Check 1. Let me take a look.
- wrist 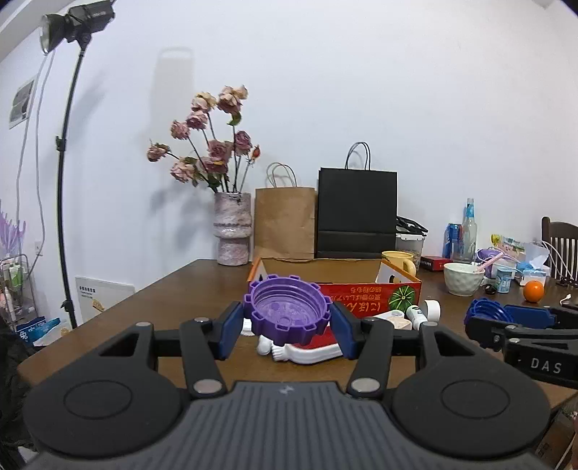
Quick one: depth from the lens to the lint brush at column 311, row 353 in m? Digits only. 0.326
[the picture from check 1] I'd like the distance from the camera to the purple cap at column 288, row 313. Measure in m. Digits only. 0.151
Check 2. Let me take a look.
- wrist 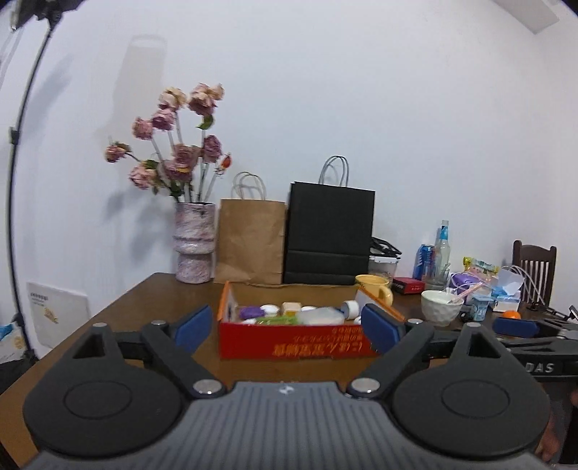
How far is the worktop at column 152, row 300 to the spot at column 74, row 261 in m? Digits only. 0.577
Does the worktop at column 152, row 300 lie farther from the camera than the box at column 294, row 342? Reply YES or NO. YES
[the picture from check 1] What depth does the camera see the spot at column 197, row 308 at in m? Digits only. 0.518
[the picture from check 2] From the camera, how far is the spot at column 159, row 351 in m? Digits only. 0.073
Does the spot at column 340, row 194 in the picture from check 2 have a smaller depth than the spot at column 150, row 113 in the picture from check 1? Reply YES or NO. YES
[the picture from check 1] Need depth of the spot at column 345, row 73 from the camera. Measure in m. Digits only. 0.864
